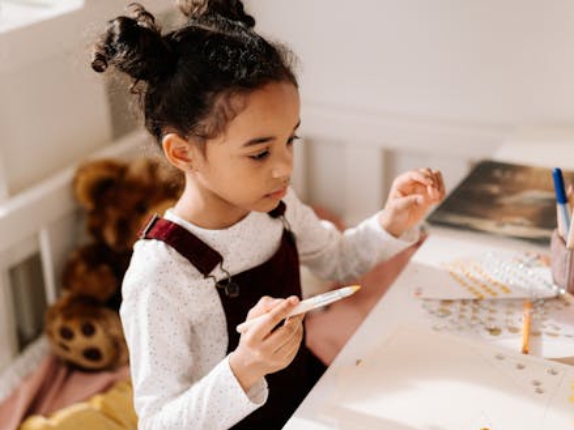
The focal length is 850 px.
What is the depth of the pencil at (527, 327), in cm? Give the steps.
Opposite edges: (528, 300), (524, 354)
True span across the view ≈ 6.0 cm
Apparent span = √((528 − 524)² + (354 − 300)²) = 54 px
Depth = focal length × true span ÷ apparent span = 850 × 6.0 ÷ 54 = 94.4 cm
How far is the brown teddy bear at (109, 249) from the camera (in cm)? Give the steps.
Opposite edges: (146, 157), (80, 369)
True span across the view ≈ 39.9 cm
Apparent span = √((146 − 80)² + (369 − 157)²) = 222 px
Depth = focal length × true span ÷ apparent span = 850 × 39.9 ÷ 222 = 152.8 cm
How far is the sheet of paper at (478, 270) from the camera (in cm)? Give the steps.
Opposite edges: (413, 287), (559, 288)
True span across the view ≈ 18.8 cm
Apparent span = √((559 − 413)² + (288 − 287)²) = 146 px
Depth = focal length × true span ÷ apparent span = 850 × 18.8 ÷ 146 = 109.5 cm
